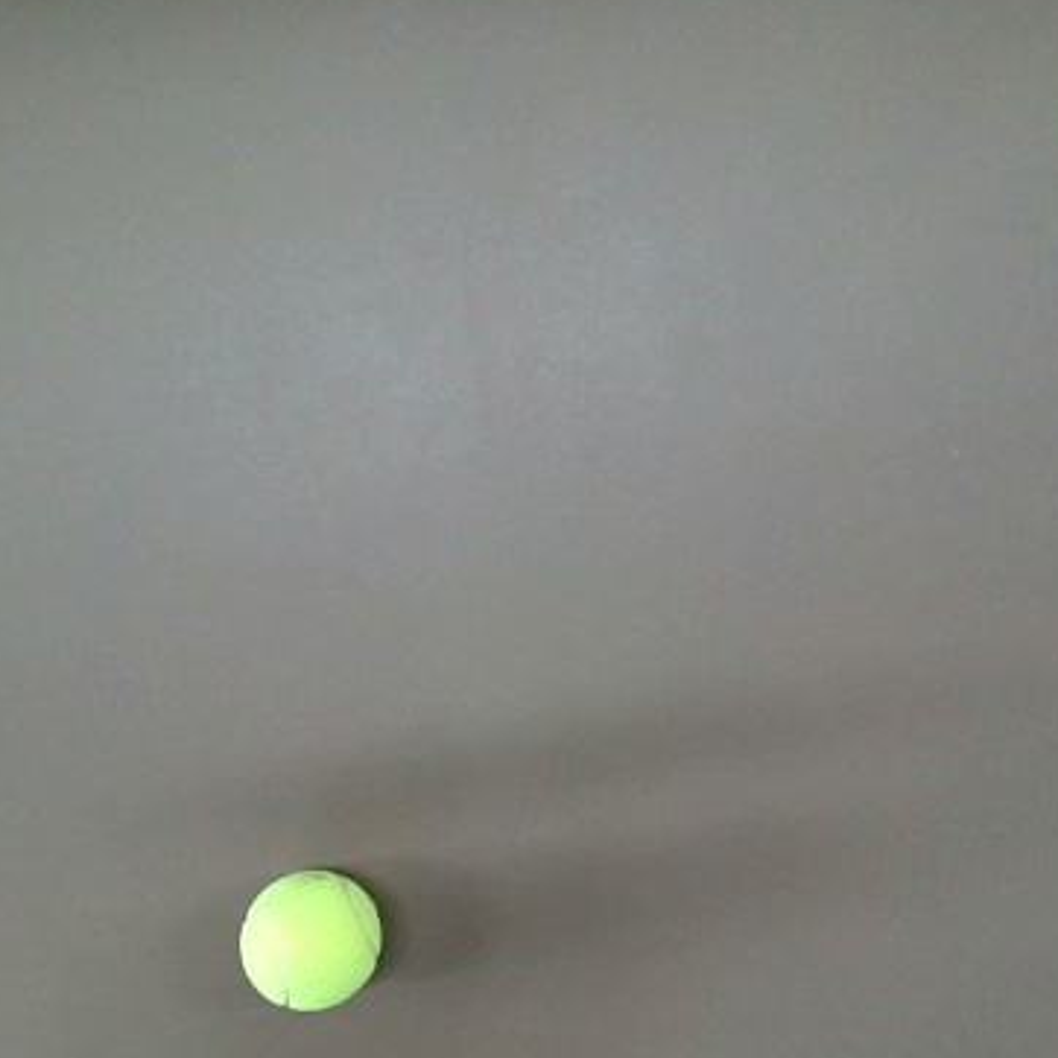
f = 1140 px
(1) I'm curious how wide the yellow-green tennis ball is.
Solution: 66 millimeters
